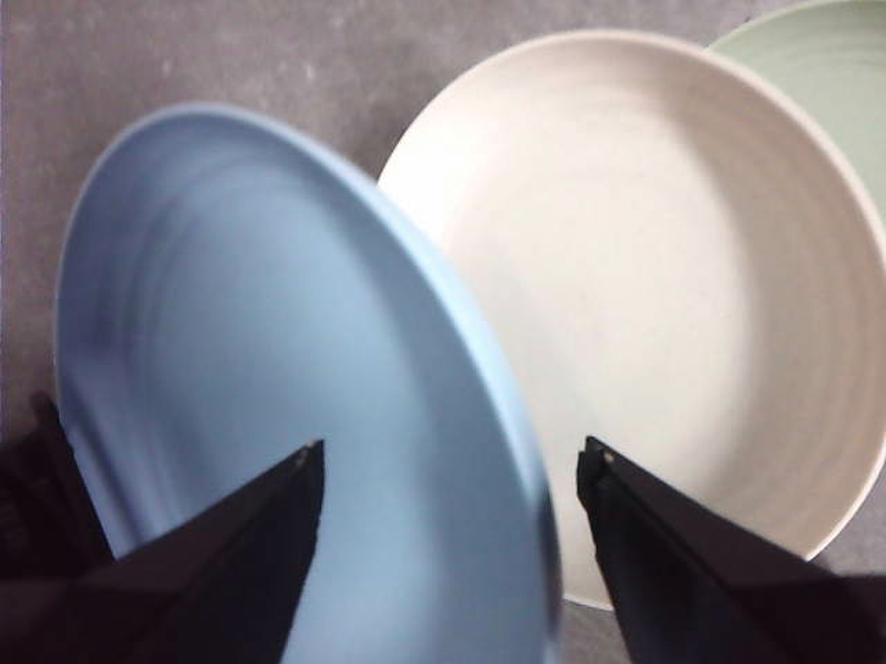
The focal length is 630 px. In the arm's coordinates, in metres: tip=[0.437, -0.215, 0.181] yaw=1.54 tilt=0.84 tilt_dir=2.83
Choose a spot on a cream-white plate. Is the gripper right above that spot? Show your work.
Cream-white plate: at (662, 238)
Going straight down, the gripper lands at: (416, 488)
Error right in the picture ≈ 0.087 m
Error up in the picture ≈ 0.093 m
Picture right, in the arm's axes = (cos(yaw), sin(yaw)) = (cos(1.54), sin(1.54)) = (0.031, 1.000)
Picture up, in the arm's axes = (-sin(yaw), cos(yaw)) = (-1.000, 0.031)
Move = error right · picture right + error up · picture up = 0.087 · (0.031, 1.000) + 0.093 · (-1.000, 0.031) = (-0.090, 0.090) m
New position = tip + move = (0.437, -0.215) + (-0.090, 0.090) = (0.347, -0.125) m
Length of the move = √((-0.090)² + 0.090²) = 0.127 m
Lined up (within 0.02 m)? 0.127 ≥ 0.02, so no
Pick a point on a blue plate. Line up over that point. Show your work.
Blue plate: at (254, 305)
Going straight down, the gripper lands at: (416, 488)
Error right in the picture ≈ -0.047 m
Error up in the picture ≈ 0.058 m
Picture right, in the arm's axes = (cos(yaw), sin(yaw)) = (cos(1.54), sin(1.54)) = (0.031, 1.000)
Picture up, in the arm's axes = (-sin(yaw), cos(yaw)) = (-1.000, 0.031)
Move = error right · picture right + error up · picture up = -0.047 · (0.031, 1.000) + 0.058 · (-1.000, 0.031) = (-0.059, -0.045) m
New position = tip + move = (0.437, -0.215) + (-0.059, -0.045) = (0.378, -0.260) m
Length of the move = √((-0.059)² + (-0.045)²) = 0.074 m
Lined up to begin with (within 0.02 m)? 0.074 ≥ 0.02, so no
